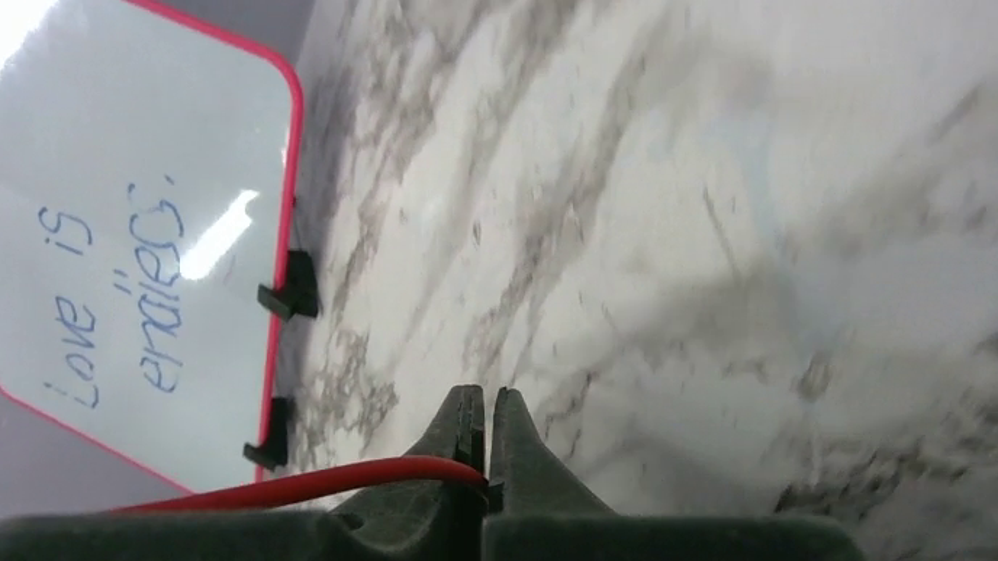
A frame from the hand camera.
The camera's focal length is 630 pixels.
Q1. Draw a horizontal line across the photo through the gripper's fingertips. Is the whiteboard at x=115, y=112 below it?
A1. No.

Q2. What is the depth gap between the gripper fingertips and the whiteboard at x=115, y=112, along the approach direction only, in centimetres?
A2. 28.3 cm.

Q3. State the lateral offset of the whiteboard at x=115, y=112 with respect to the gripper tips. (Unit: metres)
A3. 0.252 m left.

